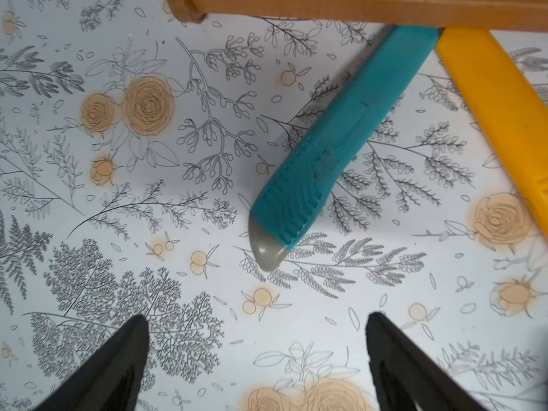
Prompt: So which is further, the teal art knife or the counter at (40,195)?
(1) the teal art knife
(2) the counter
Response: 2

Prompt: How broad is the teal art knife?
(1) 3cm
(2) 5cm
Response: 1

